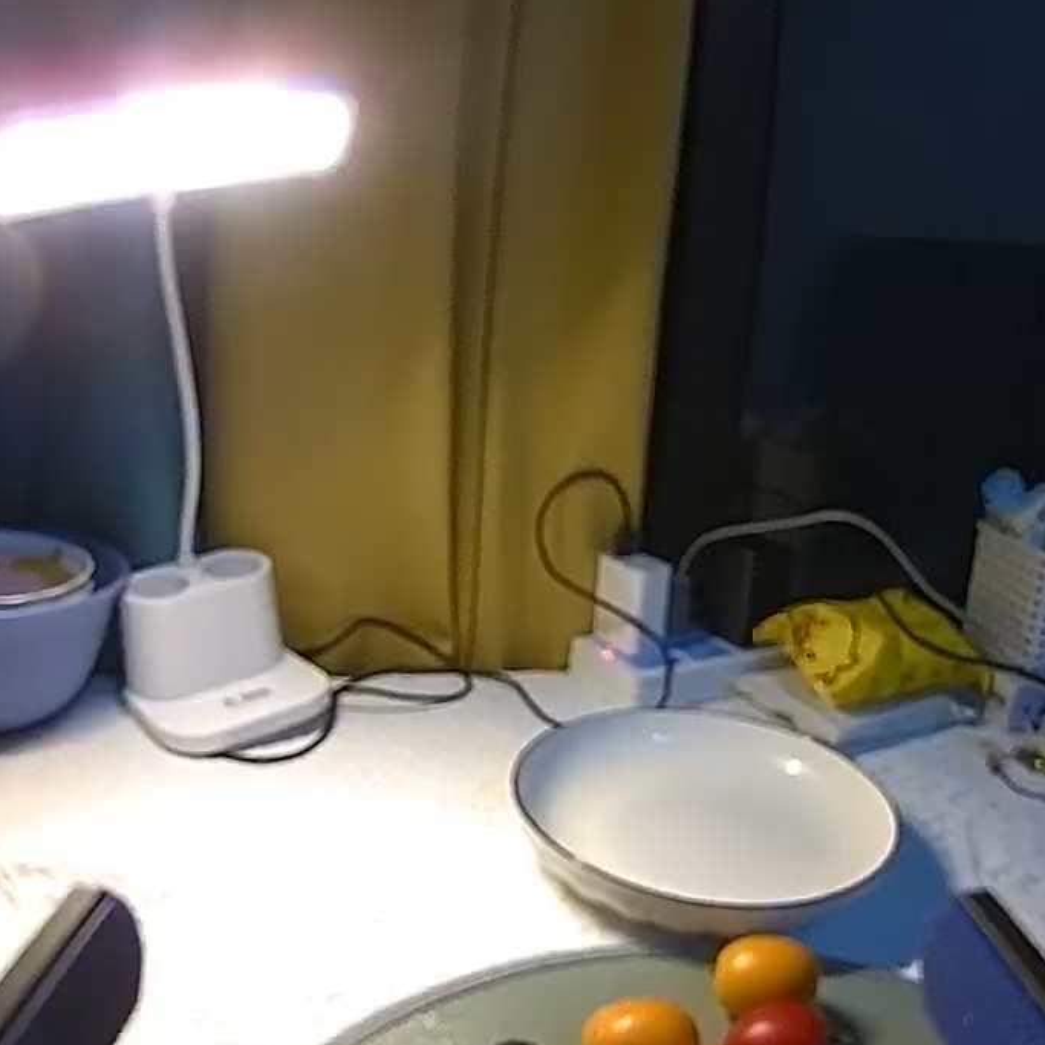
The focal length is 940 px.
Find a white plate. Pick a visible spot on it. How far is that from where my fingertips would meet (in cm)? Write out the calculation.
Where the fingertips would meet: pixel (522, 884), depth ~ 13.1 cm
White plate: pixel (681, 820), depth ~ 43.7 cm
Ahead = object depth - fingertip depth = 43.7 - 13.1 = 30.6 cm
Right of the fingertips ~ 7.5 cm
Down from the fingertips ~ 5.1 cm
Total distance = sqrt(ahead**2 + right**2 + down**2) = sqrt(30.6**2 + 7.5**2 + 5.1**2) = 31.9 cm
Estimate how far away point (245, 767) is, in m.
0.457
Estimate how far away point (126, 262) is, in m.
0.432
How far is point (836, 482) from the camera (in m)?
0.725
